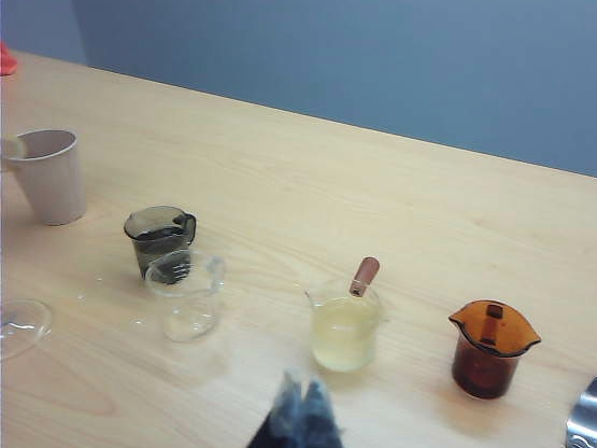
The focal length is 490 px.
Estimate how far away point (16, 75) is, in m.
0.942
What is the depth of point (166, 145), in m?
0.745
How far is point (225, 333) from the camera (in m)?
0.455
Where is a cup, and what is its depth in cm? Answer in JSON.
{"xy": [46, 170], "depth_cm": 52.7}
